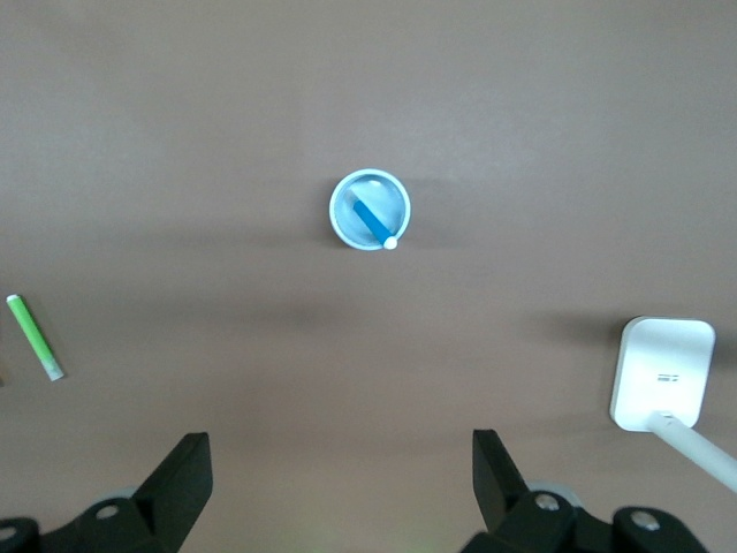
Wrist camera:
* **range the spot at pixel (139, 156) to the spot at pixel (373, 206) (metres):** 0.31
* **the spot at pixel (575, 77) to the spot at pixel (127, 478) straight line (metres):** 0.85
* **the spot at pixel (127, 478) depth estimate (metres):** 0.68
